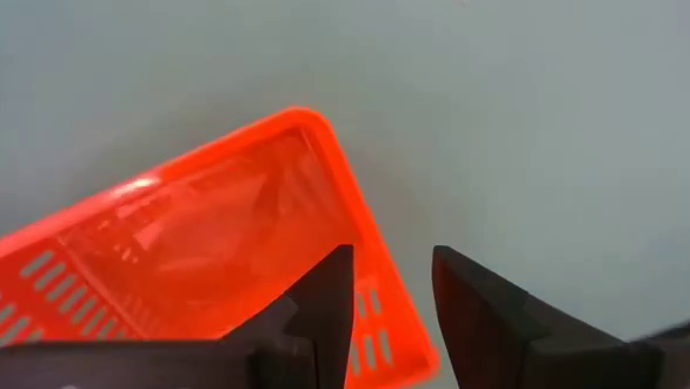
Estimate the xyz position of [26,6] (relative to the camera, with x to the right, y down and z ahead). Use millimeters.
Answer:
(-113, -67, 139)

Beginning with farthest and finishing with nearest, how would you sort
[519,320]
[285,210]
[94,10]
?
[285,210] → [94,10] → [519,320]

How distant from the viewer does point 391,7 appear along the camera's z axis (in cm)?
14.5

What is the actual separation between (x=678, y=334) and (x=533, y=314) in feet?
0.833

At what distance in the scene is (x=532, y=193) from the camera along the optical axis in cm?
18.4

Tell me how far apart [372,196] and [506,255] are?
82 mm

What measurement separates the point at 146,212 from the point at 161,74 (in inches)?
2.44

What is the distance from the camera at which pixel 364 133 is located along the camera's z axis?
0.166m

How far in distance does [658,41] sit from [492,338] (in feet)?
0.542

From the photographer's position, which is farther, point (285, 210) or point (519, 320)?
point (285, 210)

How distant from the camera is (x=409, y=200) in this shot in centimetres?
18.2

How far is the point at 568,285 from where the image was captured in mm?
211

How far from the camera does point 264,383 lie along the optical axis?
3.7 cm

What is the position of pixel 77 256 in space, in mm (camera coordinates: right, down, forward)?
(-123, 28, 179)

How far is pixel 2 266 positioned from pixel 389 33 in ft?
0.597

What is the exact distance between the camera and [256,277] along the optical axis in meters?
0.190

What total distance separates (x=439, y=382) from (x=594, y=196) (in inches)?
5.66

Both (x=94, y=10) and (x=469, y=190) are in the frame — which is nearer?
(x=94, y=10)

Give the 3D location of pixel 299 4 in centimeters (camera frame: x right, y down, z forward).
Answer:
(-1.7, -7.1, 14.3)

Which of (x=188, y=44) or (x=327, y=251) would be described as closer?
(x=188, y=44)

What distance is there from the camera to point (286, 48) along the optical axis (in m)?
0.149

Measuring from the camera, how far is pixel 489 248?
0.196 meters

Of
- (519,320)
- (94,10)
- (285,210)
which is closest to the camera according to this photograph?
(519,320)
